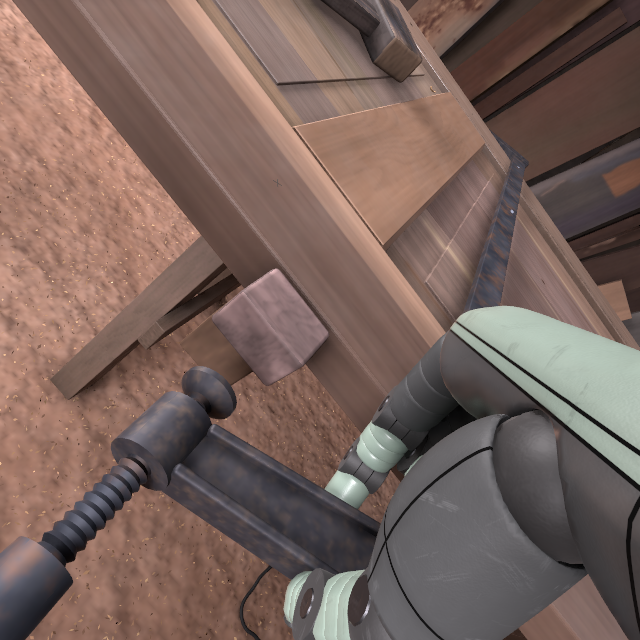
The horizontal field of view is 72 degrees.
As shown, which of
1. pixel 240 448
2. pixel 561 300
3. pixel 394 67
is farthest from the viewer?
pixel 561 300

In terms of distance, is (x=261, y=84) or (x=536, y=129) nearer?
(x=261, y=84)

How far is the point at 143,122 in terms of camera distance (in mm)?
243

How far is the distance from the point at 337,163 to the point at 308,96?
0.10 m

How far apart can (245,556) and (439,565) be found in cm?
92.4

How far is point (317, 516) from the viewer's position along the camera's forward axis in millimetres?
184

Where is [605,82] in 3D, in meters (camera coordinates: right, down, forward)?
(0.970, -0.807, 1.491)

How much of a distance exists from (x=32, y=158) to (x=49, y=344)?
1.454ft

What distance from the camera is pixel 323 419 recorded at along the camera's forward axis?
3.954 feet

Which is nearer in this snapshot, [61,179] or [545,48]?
[61,179]

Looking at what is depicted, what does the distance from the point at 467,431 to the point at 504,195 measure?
2.163ft

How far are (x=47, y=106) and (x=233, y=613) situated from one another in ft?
3.90

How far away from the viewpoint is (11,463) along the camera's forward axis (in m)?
0.70

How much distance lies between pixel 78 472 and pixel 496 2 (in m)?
1.79

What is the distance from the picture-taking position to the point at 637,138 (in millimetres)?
1508

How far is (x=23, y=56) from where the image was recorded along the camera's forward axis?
1.07 metres

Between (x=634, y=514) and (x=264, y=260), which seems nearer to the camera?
(x=634, y=514)

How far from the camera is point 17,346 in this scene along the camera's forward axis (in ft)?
2.55

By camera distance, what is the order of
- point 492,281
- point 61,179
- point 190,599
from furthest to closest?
point 61,179
point 190,599
point 492,281

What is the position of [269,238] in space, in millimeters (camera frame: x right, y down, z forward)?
(-29, -46, 248)

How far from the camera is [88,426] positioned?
79.8cm

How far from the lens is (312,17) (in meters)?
0.49

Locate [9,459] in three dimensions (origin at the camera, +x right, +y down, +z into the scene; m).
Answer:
(-0.494, 0.222, 0.698)
